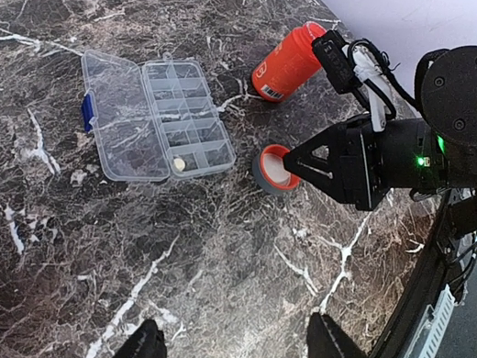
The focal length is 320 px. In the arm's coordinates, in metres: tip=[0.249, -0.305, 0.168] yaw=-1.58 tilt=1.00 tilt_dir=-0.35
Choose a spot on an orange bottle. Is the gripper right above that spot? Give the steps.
Orange bottle: at (292, 62)
Where the gripper would land: (143, 323)
Gap right in the image ≈ 0.115 m
Gap up in the image ≈ 0.257 m
Image right, in the arm's axes = (cos(yaw), sin(yaw)) = (cos(-1.58), sin(-1.58)) = (-0.009, -1.000)
Image up, in the arm's axes = (-sin(yaw), cos(yaw)) = (1.000, -0.009)
Move = gap right * image right + gap up * image up = 0.115 * (-0.009, -1.000) + 0.257 * (1.000, -0.009) = (0.256, -0.117) m
Goal = tip + move = (0.249, -0.305) + (0.256, -0.117) = (0.505, -0.422) m
Length of the move = sqrt(0.256^2 + (-0.117)^2) = 0.281 m
Lined up (within 0.02 m)? 0.281 >= 0.02, so no
